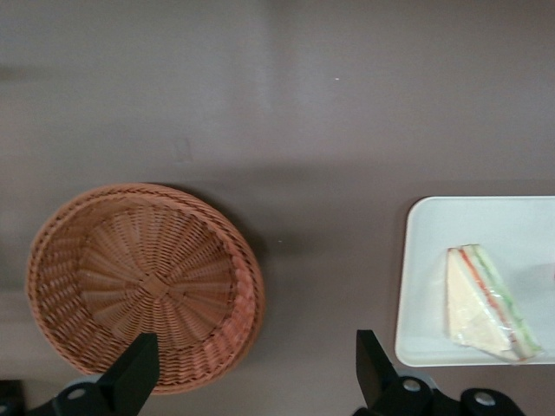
- How far into the scene is the sandwich @ x=486, y=303, counting from the camera, in inches?
= 16.4
- Give me the range from the camera to the basket @ x=61, y=269. Give it in inches.
= 17.3
- Estimate how far from the lens the tray @ x=424, y=285 is. Give it in inches.
= 19.1
